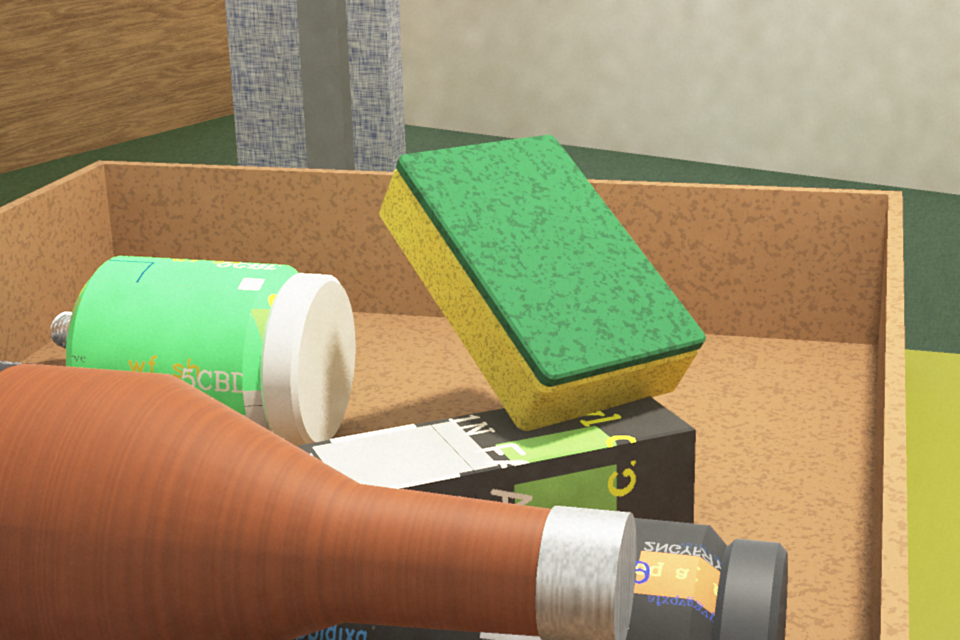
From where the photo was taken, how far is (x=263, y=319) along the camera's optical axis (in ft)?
1.839

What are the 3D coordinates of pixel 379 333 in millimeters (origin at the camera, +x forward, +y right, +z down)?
(723, -49, 7)

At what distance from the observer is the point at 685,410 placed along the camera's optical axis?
0.624 meters

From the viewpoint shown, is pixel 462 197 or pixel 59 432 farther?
pixel 462 197

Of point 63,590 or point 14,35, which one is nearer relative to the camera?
point 63,590

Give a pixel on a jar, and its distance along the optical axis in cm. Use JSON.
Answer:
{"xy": [225, 336], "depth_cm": 55.7}

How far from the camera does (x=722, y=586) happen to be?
362 mm

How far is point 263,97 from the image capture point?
3689 mm

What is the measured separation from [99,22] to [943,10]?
2478mm

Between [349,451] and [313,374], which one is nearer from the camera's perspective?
[349,451]

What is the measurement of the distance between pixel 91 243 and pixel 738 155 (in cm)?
360.2

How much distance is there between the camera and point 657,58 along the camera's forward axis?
4.270 m

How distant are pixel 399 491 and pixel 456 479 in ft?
0.476

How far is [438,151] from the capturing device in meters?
0.556

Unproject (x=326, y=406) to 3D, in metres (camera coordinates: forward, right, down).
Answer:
(0.586, -0.060, 0.034)

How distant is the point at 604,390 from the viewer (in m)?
0.520

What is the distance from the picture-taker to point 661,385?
0.540 meters

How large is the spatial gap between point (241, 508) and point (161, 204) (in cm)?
45.8
